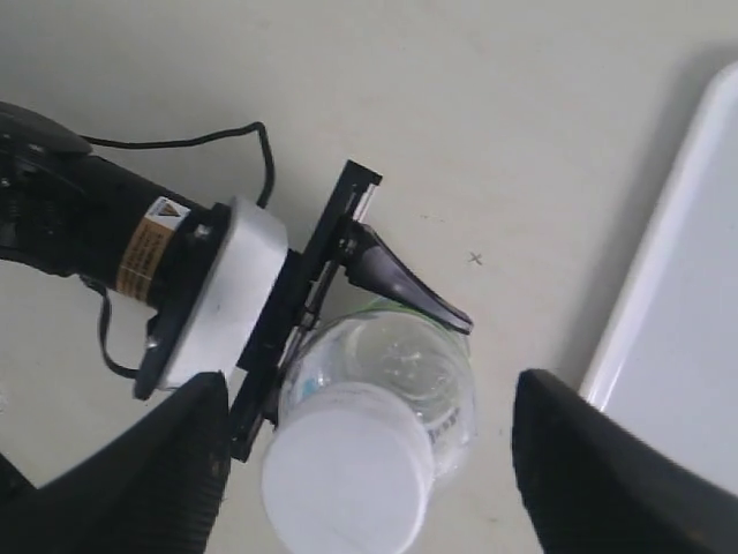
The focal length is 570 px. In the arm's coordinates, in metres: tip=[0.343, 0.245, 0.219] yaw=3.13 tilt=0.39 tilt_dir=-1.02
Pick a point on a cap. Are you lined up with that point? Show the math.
Cap: pixel (347, 469)
Spot straight below the gripper: (385, 394)
Offset right in the picture ≈ -0.007 m
Offset up in the picture ≈ -0.014 m
Picture right, in the arm's axes = (cos(yaw), sin(yaw)) = (cos(3.13), sin(3.13)) = (-1.000, 0.012)
Picture up, in the arm's axes = (-sin(yaw), cos(yaw)) = (-0.012, -1.000)
Move = offset right * picture right + offset up * picture up = -0.007 * (-1.000, 0.012) + (-0.014) * (-0.012, -1.000) = (0.007, 0.014) m
New position = tip + move = (0.343, 0.245) + (0.007, 0.014) = (0.350, 0.259) m
Length of the move = sqrt(0.007^2 + 0.014^2) = 0.016 m
Lined up (within 0.02 m)? 0.016 < 0.02, so yes
